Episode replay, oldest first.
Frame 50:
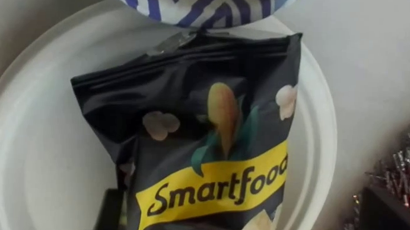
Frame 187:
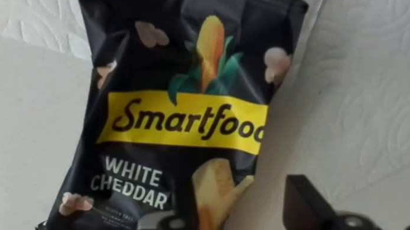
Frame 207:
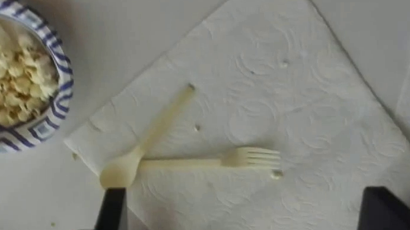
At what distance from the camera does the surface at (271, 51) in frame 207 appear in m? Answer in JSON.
{"result_m": 0.440}
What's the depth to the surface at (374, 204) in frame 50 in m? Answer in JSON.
{"result_m": 0.153}
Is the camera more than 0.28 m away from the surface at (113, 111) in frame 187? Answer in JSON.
{"result": false}
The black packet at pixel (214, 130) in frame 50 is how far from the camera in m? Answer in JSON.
{"result_m": 0.209}
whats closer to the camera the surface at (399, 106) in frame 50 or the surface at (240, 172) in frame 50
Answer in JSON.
{"result": "surface at (240, 172) in frame 50"}
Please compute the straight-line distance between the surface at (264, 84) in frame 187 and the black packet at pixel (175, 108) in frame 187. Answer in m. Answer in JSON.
{"result_m": 0.044}
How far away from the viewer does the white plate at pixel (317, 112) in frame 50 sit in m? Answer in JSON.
{"result_m": 0.285}
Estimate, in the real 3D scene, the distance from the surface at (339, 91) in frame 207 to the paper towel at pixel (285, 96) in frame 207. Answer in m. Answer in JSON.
{"result_m": 0.054}
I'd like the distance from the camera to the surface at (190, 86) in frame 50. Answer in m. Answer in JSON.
{"result_m": 0.207}
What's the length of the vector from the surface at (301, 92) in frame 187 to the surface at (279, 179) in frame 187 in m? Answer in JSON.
{"result_m": 0.058}
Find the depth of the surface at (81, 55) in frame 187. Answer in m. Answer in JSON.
{"result_m": 0.253}
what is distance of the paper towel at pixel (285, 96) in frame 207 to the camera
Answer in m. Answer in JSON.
{"result_m": 0.455}
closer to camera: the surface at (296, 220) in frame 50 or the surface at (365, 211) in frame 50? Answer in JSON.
{"result": "surface at (365, 211) in frame 50"}
